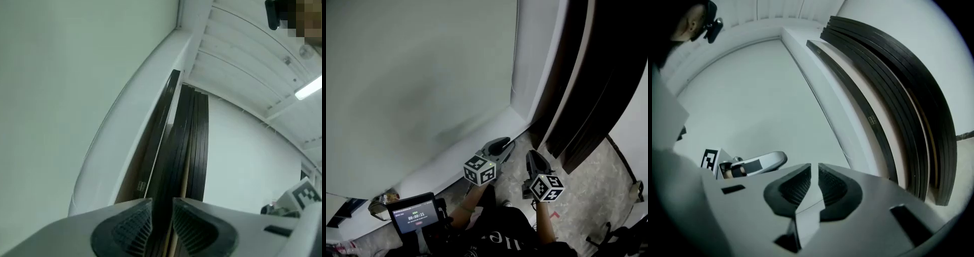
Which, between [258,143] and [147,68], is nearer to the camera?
[147,68]

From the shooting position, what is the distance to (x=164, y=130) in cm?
70.1

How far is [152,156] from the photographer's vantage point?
568 millimetres

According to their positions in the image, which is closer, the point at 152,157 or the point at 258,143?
the point at 152,157

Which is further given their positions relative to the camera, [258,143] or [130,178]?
[258,143]

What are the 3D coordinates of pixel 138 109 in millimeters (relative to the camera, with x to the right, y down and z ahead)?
(-128, -110, 604)

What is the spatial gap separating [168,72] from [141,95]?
0.903 feet

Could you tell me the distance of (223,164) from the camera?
1.416 meters

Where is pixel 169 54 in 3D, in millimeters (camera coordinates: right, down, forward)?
(76, -636, 829)

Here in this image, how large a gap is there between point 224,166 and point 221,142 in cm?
39.6

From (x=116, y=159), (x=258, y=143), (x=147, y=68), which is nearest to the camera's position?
(x=116, y=159)

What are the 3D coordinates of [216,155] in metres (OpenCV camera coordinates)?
(0.847, 0.386, 1.462)

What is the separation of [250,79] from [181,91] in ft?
5.136

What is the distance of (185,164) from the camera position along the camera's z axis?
66.4cm

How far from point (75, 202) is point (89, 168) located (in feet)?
0.712

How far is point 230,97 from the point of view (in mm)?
1862

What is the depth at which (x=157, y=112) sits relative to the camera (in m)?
0.704

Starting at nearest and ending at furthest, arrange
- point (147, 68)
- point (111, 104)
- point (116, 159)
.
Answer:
point (116, 159) → point (111, 104) → point (147, 68)

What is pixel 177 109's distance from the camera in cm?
80.2

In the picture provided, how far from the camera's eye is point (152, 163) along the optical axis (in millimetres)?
552

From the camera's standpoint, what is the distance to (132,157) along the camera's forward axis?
541 mm

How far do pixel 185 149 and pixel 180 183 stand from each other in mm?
225

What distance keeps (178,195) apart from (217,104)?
6.057 feet
